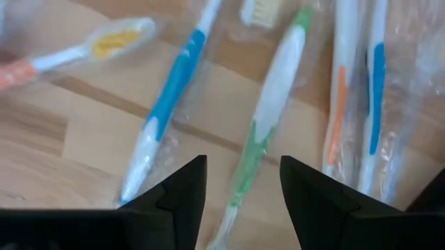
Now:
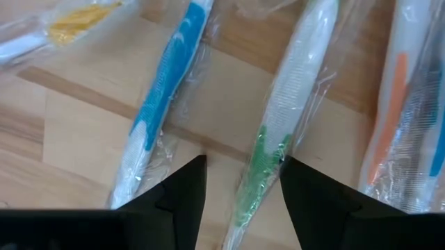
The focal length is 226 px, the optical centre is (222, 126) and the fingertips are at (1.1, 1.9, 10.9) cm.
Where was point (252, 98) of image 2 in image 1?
[240, 100]
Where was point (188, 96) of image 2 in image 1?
[190, 99]
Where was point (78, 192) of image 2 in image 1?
[92, 183]
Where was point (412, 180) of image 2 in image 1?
[358, 158]
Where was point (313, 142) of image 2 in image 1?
[287, 131]
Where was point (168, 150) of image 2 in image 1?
[173, 142]
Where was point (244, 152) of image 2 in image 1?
[236, 143]
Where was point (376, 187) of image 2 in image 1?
[334, 166]
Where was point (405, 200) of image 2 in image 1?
[354, 173]
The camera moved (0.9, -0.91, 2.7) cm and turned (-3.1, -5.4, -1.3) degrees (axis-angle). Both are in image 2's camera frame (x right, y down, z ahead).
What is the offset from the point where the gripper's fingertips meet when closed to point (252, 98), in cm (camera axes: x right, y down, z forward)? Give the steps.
Match in image 1: (240, 100)
Lens distortion: small
With the camera's turn undone = (240, 100) rotated by (3.1, 5.4, 1.3) degrees = (263, 88)
Shift in x = 263 - 252 = 11 px
Pixels from centre = 263 - 222 = 41 px
Depth = (focal length × move right - pixels from centre × move ahead) / shift = (226 × 0.9 - 41 × 2.7) / 11 = (203.4 - 110.7) / 11 = 92.7 / 11 = 8.4 cm
Right of the camera = (x - centre x) × depth / focal length = (252 - 222) × 8.4 / 226 = 1.1 cm
Down from the camera = (y - centre y) × depth / focal length = (98 - 126) × 8.4 / 226 = -1.0 cm
Offset = (right, down, depth) - fingertips = (1.1, -1.0, 8.4) - (1.1, 1.9, 10.9) = (0.0, -2.9, -2.5) cm
Would the fingertips close on that exact spot? no
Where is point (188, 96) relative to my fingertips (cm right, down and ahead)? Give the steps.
Match in image 1: (190, 99)
Lens distortion: small
With the camera's turn undone = (190, 99) rotated by (3.1, 5.4, 1.3) degrees = (212, 86)
Shift in x = 212 - 188 = 24 px
Pixels from centre = 212 - 222 = -10 px
Depth = (focal length × move right - pixels from centre × move ahead) / shift = (226 × 0.9 - (-10) × 2.7) / 24 = (203.4 - (-27)) / 24 = 230.4 / 24 = 9.6 cm
Right of the camera = (x - centre x) × depth / focal length = (188 - 222) × 9.6 / 226 = -1.4 cm
Down from the camera = (y - centre y) × depth / focal length = (96 - 126) × 9.6 / 226 = -1.3 cm
Offset = (right, down, depth) - fingertips = (-1.4, -1.3, 9.6) - (1.1, 1.9, 10.9) = (-2.5, -3.2, -1.3) cm
Would the fingertips close on that exact spot? no
